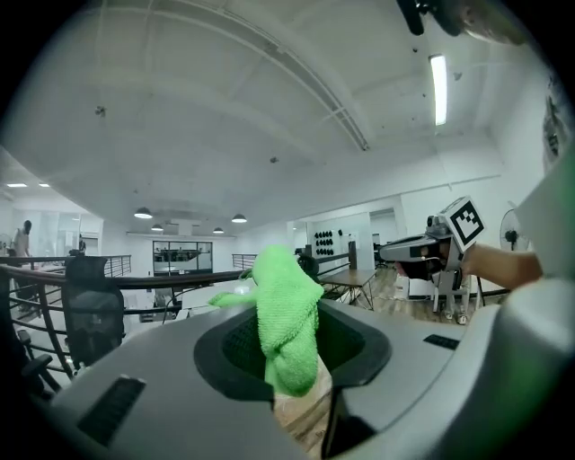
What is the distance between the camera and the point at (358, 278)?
5.7 ft.
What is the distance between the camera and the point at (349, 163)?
10.2 ft.
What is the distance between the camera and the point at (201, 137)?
7.8 ft.
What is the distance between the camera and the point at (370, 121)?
6.8 ft.
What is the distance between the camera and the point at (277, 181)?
15.1 ft.
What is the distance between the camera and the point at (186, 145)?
8.1 ft.
